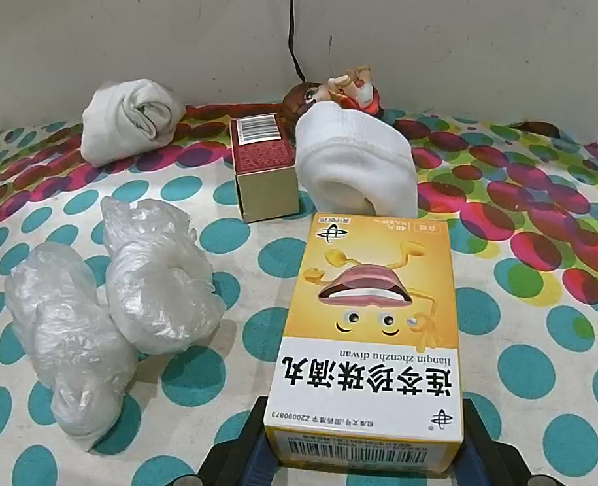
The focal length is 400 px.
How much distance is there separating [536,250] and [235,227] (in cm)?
14.8

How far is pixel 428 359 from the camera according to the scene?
0.328ft

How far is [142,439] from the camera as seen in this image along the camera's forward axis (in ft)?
0.386

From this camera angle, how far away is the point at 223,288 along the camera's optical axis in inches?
6.52

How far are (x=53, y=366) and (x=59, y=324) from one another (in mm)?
13

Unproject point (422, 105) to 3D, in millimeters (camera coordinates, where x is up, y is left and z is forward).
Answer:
(109, -91, 289)

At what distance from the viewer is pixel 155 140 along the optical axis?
249 millimetres

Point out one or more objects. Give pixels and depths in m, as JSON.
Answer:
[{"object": "yellow medicine box", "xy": [366, 320], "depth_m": 0.112}]

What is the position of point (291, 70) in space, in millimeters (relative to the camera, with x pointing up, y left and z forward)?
(133, 10, 290)

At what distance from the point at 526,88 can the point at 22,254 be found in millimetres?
359

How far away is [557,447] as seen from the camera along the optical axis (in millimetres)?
101

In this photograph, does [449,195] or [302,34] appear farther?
[302,34]

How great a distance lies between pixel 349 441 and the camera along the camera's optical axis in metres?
0.089

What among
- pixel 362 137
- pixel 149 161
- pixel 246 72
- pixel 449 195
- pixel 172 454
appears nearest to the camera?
pixel 172 454

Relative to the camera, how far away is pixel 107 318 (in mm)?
118

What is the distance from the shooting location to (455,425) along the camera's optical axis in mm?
85

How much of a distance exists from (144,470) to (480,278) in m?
0.152

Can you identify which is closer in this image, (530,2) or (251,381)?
(251,381)
